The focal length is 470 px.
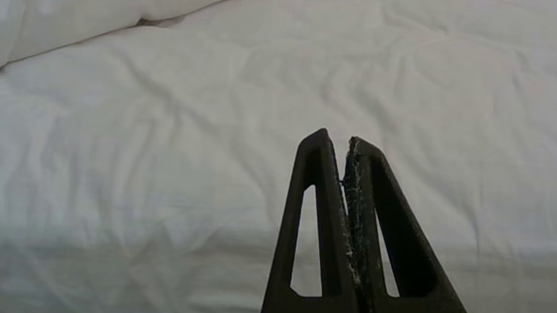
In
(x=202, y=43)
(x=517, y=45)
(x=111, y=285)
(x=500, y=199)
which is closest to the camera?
(x=500, y=199)

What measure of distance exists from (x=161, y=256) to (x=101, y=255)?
0.160 feet

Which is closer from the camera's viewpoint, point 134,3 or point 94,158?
point 94,158

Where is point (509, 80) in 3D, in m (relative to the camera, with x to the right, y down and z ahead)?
(0.222, -0.072, 0.446)

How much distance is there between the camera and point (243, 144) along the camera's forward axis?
39.7cm

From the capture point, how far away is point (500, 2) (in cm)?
58.5

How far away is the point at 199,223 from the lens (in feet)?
1.186

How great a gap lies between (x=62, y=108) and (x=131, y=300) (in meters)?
0.200

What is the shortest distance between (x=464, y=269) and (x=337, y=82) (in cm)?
21.4

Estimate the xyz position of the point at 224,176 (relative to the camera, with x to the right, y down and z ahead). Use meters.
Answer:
(-0.042, 0.016, 0.378)

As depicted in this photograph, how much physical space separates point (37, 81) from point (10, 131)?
83mm

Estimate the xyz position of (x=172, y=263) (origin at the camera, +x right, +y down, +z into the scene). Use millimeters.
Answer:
(-82, 83, 371)

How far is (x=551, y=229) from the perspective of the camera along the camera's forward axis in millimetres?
334

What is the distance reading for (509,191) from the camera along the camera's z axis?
351mm

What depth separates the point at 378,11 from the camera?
23.57 inches

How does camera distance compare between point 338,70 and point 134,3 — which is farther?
point 134,3

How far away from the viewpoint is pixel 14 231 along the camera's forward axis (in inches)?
15.29

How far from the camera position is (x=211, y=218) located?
14.22 inches

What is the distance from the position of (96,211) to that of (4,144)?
0.125 metres

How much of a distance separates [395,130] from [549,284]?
16.7 cm

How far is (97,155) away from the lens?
41.2cm

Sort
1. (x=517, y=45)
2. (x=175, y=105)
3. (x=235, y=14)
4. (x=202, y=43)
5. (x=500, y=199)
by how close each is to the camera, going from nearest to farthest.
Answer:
1. (x=500, y=199)
2. (x=175, y=105)
3. (x=517, y=45)
4. (x=202, y=43)
5. (x=235, y=14)

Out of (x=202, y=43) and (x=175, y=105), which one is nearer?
(x=175, y=105)
